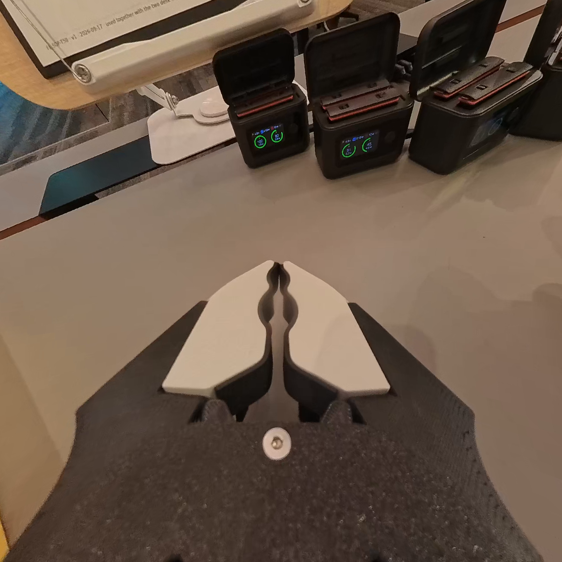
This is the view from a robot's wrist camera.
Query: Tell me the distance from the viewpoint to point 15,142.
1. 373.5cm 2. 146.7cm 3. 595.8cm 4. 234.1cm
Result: 4
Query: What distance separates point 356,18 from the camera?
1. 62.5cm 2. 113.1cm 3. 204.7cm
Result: 3
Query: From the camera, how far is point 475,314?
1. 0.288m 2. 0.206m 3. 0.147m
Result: 3
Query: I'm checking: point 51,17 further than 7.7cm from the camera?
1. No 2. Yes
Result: 2
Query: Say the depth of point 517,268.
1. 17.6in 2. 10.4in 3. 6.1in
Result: 3
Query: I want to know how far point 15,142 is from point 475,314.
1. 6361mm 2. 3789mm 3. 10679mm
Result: 2
